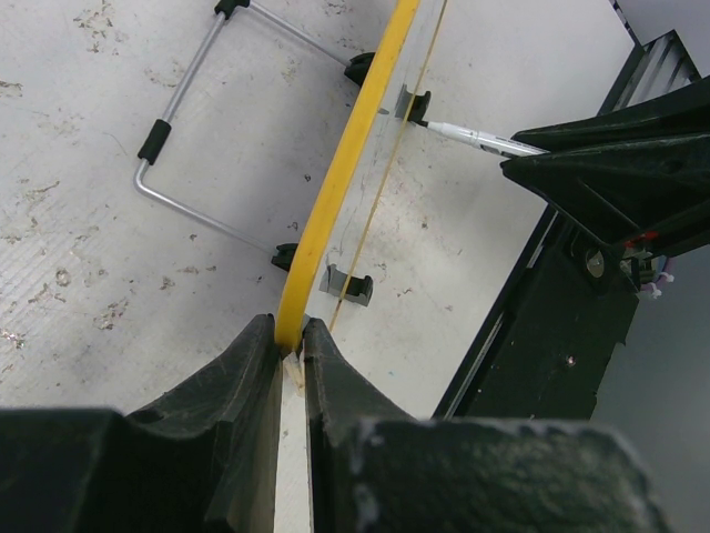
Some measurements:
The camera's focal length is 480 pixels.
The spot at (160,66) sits 0.286 m from the camera.
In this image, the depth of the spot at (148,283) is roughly 0.267 m.
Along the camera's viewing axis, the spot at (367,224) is 0.358 m out.
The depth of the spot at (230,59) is 0.312 m.
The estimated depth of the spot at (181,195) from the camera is 0.283 m.
